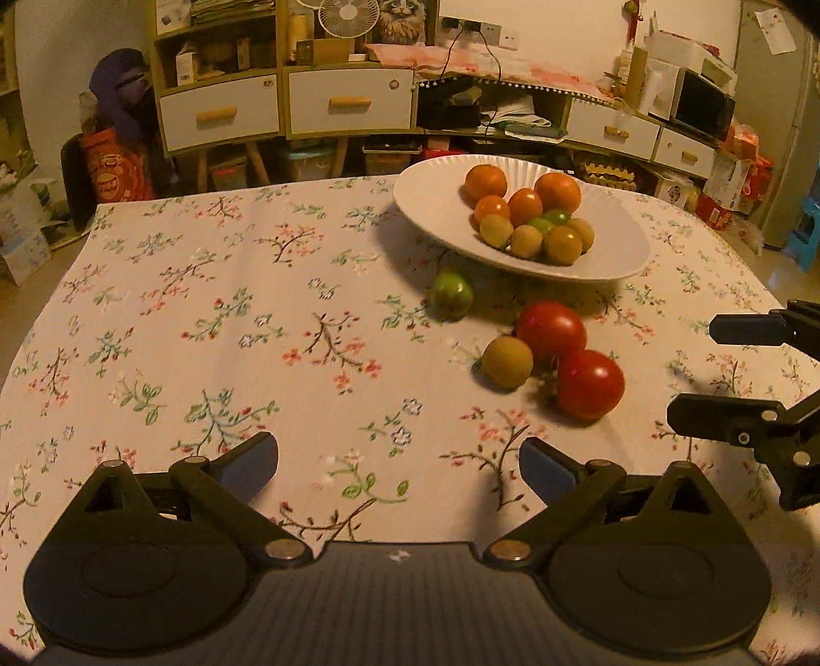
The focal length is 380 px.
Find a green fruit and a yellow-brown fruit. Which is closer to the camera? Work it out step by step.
Green fruit: at (451, 296), depth ≈ 22.2 cm
Yellow-brown fruit: at (508, 361), depth ≈ 18.9 cm
Depths: 18.9 < 22.2
Answer: yellow-brown fruit
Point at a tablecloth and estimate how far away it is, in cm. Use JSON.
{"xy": [205, 318], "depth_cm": 22.2}
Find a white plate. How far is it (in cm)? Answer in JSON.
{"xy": [436, 215], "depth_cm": 28.2}
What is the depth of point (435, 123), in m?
1.014
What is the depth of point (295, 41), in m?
0.837
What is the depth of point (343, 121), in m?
0.967
